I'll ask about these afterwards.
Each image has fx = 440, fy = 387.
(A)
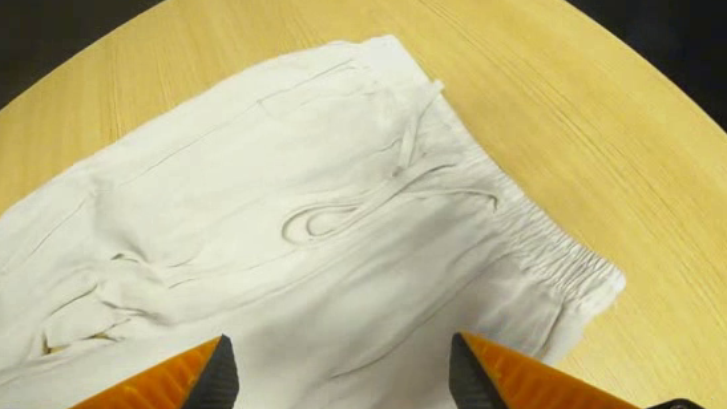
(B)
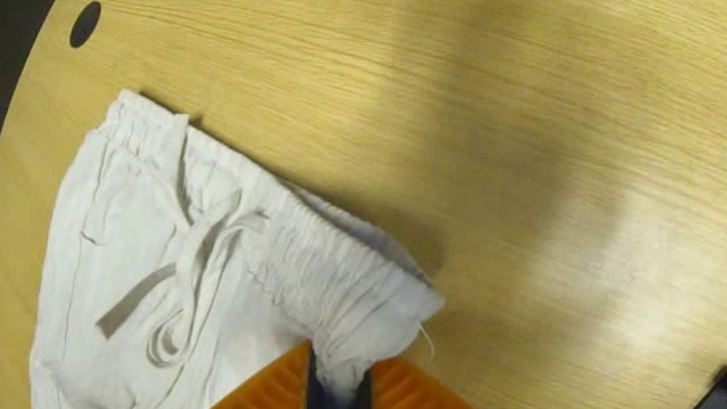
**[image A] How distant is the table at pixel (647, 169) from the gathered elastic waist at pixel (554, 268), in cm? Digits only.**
11.7

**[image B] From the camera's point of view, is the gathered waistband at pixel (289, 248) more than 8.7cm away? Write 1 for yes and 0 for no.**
1

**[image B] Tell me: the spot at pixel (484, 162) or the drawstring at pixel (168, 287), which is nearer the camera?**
spot at pixel (484, 162)

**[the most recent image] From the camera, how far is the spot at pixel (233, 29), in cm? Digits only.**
23.9

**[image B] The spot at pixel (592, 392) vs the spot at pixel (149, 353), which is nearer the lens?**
spot at pixel (592, 392)

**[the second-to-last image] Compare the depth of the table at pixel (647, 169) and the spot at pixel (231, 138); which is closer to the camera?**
table at pixel (647, 169)

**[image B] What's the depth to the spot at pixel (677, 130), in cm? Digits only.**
14.5

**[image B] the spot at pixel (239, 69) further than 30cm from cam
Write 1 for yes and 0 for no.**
0

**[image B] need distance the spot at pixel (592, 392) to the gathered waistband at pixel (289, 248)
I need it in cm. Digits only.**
15.7

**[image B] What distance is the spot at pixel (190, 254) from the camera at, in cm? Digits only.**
21.4

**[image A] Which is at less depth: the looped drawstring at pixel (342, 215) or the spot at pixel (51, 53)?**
looped drawstring at pixel (342, 215)

